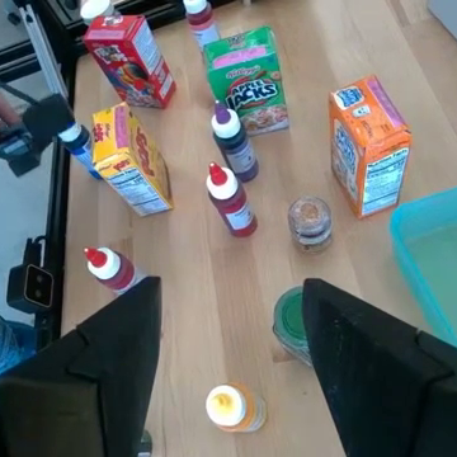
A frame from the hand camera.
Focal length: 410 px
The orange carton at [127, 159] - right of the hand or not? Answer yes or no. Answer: No.
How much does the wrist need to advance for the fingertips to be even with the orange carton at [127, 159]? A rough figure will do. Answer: Approximately 31 cm.
